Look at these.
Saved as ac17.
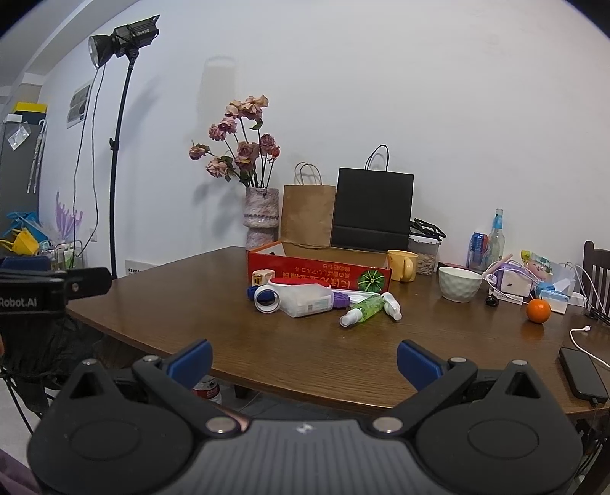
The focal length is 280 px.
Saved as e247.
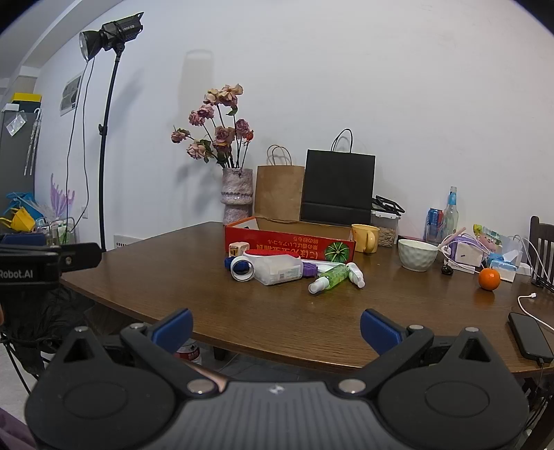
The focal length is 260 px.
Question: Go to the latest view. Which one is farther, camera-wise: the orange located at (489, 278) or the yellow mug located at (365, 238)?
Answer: The yellow mug.

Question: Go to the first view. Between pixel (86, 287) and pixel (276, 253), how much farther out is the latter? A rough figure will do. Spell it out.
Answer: Sixty-nine centimetres.

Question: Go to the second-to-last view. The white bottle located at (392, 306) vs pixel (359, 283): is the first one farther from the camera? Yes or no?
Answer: No.

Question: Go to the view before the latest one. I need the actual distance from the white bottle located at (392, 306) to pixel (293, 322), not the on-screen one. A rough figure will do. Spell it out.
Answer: Nineteen centimetres.

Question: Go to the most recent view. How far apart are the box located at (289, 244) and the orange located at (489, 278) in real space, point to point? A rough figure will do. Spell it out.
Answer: Fifty-four centimetres.

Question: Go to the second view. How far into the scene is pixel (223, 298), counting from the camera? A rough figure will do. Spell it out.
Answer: Forty-two centimetres.

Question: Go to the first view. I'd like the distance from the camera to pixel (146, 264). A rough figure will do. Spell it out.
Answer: One hundred forty centimetres.

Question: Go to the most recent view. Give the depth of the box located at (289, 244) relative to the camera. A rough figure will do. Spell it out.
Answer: Sixty-three centimetres.

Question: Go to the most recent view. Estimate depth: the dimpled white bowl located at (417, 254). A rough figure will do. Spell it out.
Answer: Sixty-one centimetres.

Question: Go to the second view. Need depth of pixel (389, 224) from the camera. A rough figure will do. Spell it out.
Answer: Eighty-eight centimetres.

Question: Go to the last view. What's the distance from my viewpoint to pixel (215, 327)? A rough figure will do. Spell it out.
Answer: Thirty-four centimetres.

